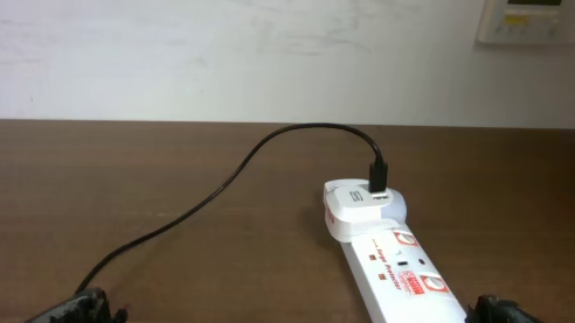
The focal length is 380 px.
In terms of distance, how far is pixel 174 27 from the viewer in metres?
0.55

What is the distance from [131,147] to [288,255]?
30.6 centimetres

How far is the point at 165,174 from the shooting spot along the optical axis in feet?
1.56

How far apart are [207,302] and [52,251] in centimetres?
16.2

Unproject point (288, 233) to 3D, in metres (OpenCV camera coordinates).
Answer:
(0.001, 0.073, 0.381)

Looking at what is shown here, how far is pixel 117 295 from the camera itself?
304mm

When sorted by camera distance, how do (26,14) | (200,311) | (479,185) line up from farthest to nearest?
(26,14) > (479,185) > (200,311)

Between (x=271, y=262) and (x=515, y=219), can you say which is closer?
(x=271, y=262)

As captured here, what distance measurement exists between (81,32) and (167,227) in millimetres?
351

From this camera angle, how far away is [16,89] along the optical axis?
0.58m

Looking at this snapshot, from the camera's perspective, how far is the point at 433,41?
579 millimetres

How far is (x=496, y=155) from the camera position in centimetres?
55.8

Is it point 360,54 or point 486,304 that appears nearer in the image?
point 486,304

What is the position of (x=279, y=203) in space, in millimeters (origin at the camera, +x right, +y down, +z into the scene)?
(-8, 48, 429)

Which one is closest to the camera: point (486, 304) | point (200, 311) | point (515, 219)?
point (486, 304)

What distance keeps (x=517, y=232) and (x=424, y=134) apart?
0.25m

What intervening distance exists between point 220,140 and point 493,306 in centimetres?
50.8

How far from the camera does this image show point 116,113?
0.61 metres

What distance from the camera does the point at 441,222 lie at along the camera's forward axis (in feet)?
1.34

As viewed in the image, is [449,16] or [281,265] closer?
[281,265]

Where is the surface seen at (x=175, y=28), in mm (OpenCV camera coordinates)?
(-161, -192, 555)

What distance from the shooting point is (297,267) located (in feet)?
1.11

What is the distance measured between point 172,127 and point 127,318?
0.37 m
